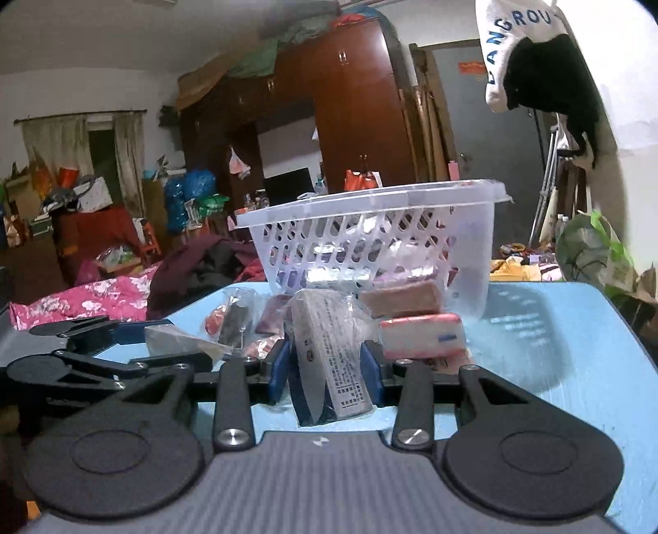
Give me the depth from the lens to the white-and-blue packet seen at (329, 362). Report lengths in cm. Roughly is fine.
12cm.

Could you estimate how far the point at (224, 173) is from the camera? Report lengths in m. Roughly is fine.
It's about 3.13m away.

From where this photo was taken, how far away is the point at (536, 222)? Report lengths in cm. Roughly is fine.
The camera is 150cm from the point at (536, 222).

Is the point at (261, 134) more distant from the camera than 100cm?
Yep.

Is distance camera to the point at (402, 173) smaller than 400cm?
Yep.

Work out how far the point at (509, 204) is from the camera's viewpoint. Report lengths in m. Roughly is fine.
The depth is 2.18m.

